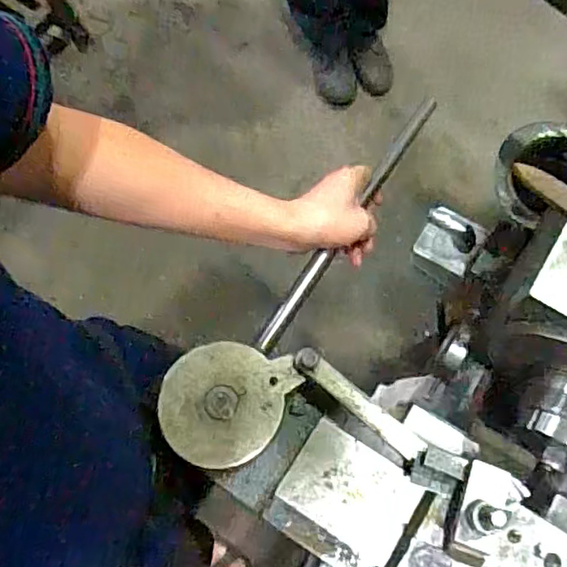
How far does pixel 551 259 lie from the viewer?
0.357 metres

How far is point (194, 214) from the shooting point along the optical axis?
1.548ft

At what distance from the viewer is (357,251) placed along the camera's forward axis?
561mm

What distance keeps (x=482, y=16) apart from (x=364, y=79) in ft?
1.245

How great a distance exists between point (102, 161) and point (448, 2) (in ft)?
4.832

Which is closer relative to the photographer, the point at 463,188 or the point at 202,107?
the point at 463,188

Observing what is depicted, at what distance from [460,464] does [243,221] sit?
251 millimetres

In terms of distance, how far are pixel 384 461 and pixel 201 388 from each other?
6.24 inches

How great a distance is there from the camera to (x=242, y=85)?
5.863 ft

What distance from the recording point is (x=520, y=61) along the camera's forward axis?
1.690 meters

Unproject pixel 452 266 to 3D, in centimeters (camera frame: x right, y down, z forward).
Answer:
(22.4, -2.2, 74.7)

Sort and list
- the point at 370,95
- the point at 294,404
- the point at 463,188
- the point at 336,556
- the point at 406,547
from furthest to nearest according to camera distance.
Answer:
the point at 370,95
the point at 463,188
the point at 294,404
the point at 336,556
the point at 406,547

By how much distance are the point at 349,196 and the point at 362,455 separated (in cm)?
22.2

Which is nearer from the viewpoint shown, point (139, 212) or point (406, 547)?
point (406, 547)

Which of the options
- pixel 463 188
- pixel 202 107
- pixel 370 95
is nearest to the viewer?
pixel 463 188

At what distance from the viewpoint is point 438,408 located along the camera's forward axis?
1.678ft

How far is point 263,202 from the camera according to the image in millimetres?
484

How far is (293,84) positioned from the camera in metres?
1.709

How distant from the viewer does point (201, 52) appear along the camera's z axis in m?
1.842

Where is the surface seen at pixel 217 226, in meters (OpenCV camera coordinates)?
(-0.054, -0.047, 0.481)

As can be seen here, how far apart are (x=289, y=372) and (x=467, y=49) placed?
1557mm

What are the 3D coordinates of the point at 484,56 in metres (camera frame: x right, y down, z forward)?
(0.610, -0.688, 1.704)
